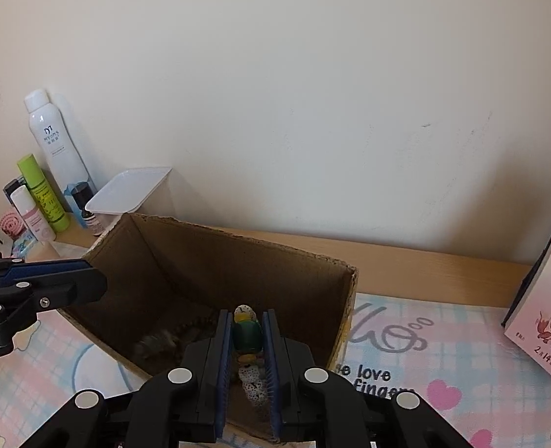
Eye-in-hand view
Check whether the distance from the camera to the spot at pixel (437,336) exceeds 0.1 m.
Yes
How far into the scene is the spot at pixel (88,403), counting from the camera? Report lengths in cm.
6
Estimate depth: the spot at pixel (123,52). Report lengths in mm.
271
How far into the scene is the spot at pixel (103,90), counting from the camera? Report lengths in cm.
31
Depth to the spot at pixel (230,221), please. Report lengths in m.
0.40
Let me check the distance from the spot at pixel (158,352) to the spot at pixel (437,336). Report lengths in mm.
248
